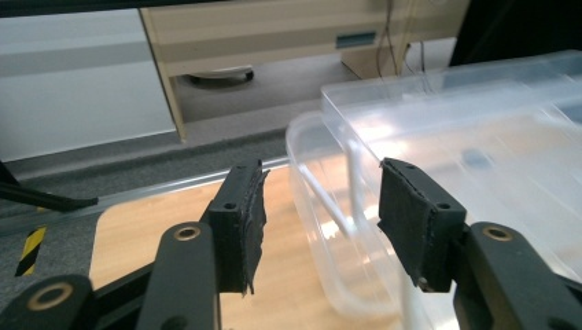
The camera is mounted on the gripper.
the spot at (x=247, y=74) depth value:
1849 millimeters.
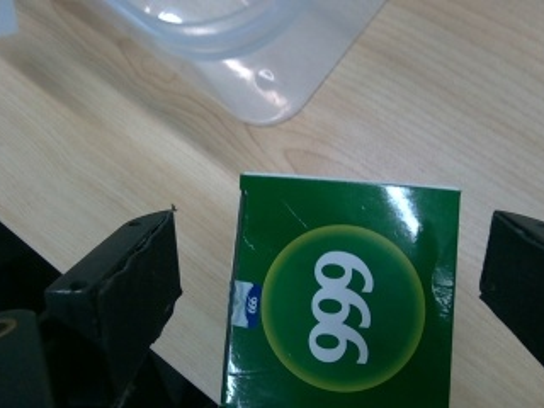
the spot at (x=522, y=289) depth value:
77 millimeters.
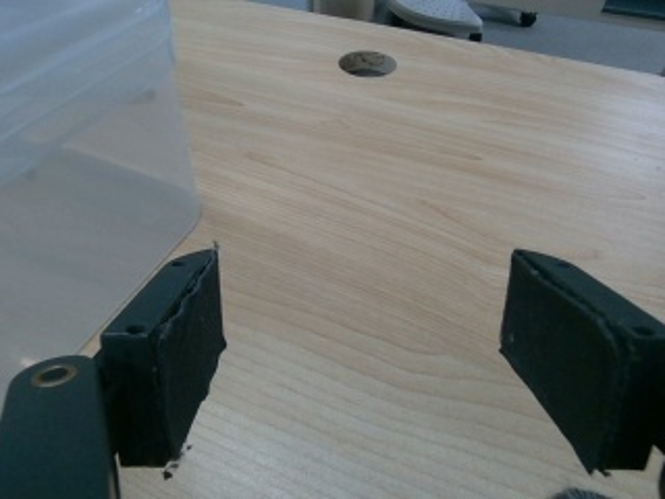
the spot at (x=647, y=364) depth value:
66 millimeters.
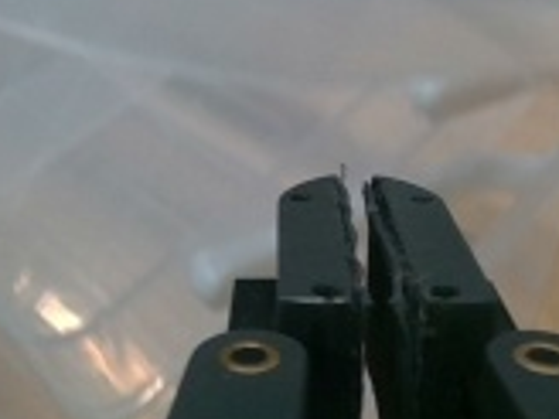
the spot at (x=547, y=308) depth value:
273 millimeters.
